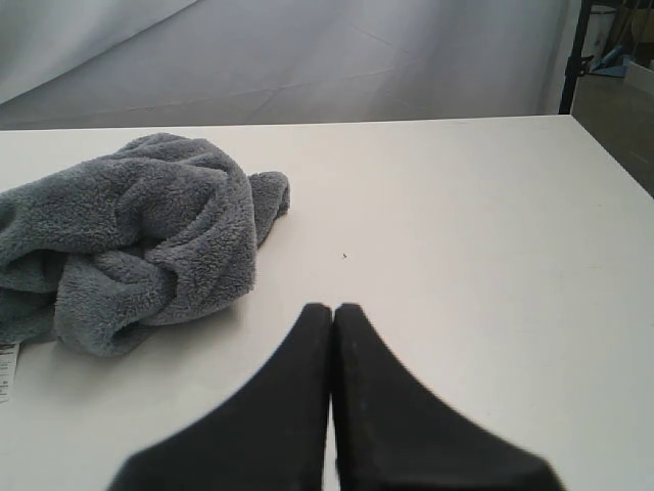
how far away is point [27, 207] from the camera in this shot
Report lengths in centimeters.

approx. 31.9 centimeters

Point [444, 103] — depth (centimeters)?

approx. 115.5 centimeters

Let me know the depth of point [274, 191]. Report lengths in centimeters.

approx. 46.3 centimeters

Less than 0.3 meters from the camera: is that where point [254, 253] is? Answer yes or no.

no

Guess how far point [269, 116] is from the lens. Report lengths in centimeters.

approx. 117.8 centimeters

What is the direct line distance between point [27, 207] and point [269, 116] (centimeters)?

approx. 89.4 centimeters

